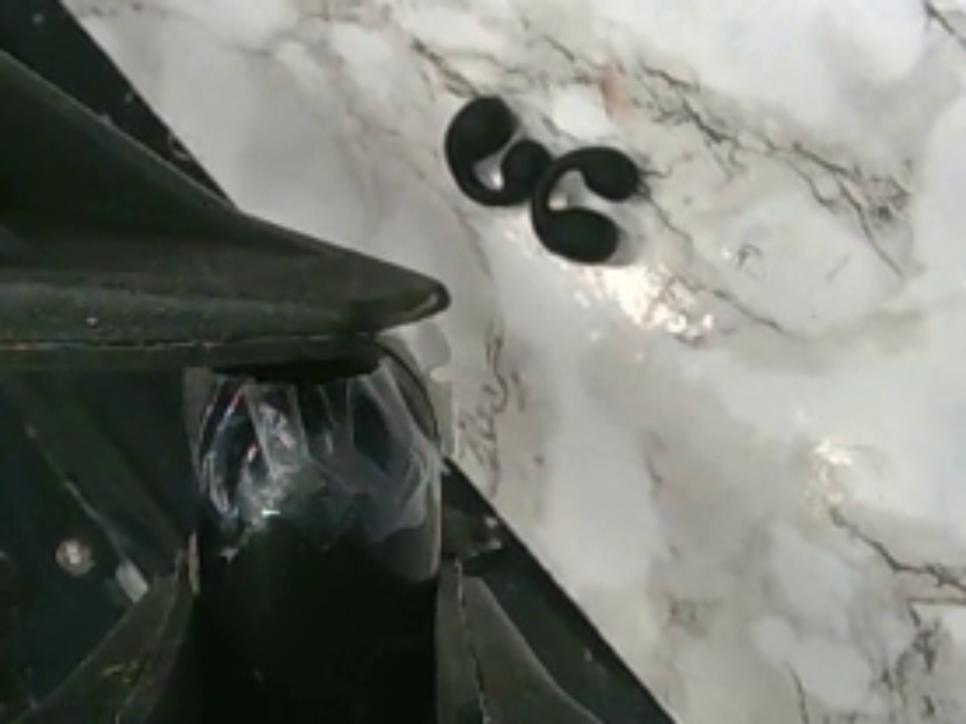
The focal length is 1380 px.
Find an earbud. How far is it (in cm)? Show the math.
Position in the image: (484, 127)
Endpoints: (456, 118), (533, 195)
Size in pixels = √((533 − 456)² + (195 − 118)²) = 109 px
Real size ≈ 2.6 cm
Depth = focal length × real size ÷ size in pixels = 1380 × 2.6 ÷ 109 = 32.9 cm
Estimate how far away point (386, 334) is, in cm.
13.1
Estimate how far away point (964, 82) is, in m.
0.274
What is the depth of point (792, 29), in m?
0.291
